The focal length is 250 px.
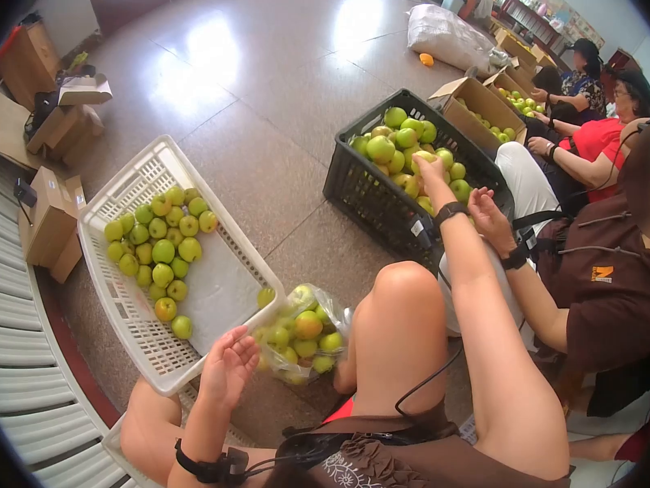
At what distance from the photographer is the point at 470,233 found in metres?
0.326

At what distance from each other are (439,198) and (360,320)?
254 mm

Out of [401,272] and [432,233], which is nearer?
[401,272]

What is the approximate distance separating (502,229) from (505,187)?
39.2 centimetres

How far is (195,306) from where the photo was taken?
2.151 ft

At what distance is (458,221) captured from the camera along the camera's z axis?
0.350 m

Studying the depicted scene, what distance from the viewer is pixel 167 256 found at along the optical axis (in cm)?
61.3

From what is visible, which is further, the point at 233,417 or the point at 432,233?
the point at 233,417

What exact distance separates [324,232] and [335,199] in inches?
4.43

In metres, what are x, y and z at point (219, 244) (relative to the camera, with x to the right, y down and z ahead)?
(-0.322, 0.004, 0.715)

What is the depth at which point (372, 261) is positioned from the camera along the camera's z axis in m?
0.781

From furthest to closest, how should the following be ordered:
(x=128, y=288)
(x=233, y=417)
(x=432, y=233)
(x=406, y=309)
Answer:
(x=233, y=417) → (x=128, y=288) → (x=432, y=233) → (x=406, y=309)

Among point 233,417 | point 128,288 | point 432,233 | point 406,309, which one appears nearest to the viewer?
point 406,309

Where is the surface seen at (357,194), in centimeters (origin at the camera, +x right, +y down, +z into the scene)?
(9.0, -13.8, 68.3)

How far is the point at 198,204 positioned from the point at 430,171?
64.4 centimetres

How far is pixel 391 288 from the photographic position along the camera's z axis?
327 mm

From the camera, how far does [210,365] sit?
0.262 meters

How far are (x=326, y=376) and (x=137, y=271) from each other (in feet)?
2.036

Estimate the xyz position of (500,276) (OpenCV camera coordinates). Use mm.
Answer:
(332, 65, 384)

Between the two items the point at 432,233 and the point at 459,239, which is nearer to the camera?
the point at 459,239

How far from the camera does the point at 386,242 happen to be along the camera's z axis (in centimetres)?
77.9

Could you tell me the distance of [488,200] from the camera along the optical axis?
363 millimetres

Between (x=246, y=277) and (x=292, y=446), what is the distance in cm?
49.2
